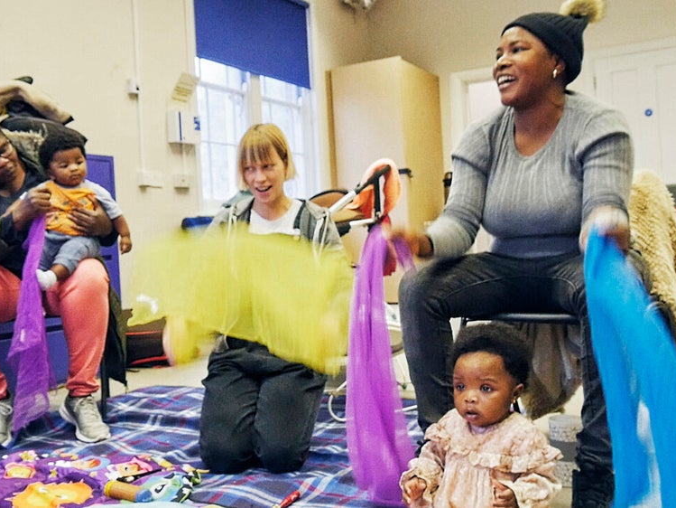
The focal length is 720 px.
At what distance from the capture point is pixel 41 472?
1.78 meters

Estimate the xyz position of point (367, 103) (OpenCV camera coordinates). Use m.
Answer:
(0.25, -1.29, 6.25)

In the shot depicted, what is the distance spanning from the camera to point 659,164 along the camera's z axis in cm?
620

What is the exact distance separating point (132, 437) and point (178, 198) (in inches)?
101

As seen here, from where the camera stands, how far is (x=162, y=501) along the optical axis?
1518 mm

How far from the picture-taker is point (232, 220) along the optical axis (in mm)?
1936

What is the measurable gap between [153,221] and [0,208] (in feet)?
6.36

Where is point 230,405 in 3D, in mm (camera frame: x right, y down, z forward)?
(-287, 403, 1915)

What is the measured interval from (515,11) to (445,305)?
18.4 feet

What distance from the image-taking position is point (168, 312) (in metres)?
1.72

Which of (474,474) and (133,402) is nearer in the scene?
(474,474)

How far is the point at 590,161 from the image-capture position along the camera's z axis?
60.9 inches

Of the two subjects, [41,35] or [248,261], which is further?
[41,35]

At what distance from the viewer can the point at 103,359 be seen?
2328 mm

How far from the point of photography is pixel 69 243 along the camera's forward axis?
2239 millimetres

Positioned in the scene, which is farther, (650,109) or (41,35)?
(650,109)

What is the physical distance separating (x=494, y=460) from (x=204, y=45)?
417 centimetres

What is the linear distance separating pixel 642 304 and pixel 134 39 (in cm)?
380

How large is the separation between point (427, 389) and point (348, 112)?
503cm

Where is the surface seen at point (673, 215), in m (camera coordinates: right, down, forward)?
(0.84, -0.10, 1.86)

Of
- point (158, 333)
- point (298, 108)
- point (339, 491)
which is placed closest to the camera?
point (339, 491)

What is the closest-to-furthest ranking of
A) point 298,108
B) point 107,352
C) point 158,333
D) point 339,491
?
point 339,491, point 107,352, point 158,333, point 298,108

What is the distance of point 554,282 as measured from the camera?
155 cm
